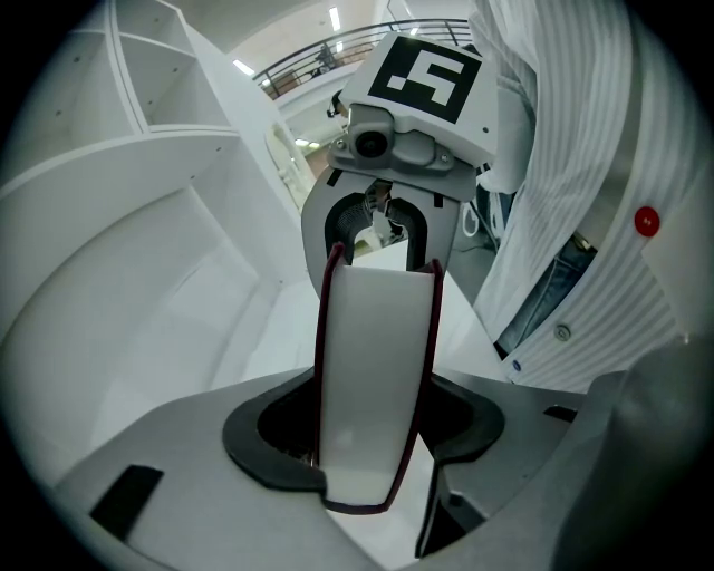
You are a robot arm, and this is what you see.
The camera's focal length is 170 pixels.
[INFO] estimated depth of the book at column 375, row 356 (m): 0.06
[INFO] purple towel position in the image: Not in this picture.
